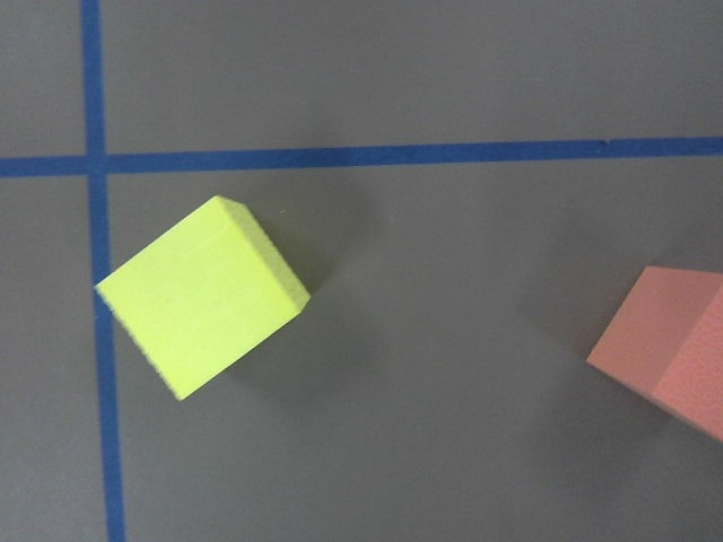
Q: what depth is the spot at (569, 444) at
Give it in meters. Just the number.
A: 0.288
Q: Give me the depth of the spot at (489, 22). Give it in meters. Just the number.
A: 0.272
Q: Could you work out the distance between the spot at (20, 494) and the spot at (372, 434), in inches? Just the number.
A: 7.6
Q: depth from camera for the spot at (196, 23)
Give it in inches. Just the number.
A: 10.6
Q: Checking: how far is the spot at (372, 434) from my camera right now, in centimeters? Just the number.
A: 28.6
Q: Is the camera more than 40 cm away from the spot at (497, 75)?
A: no
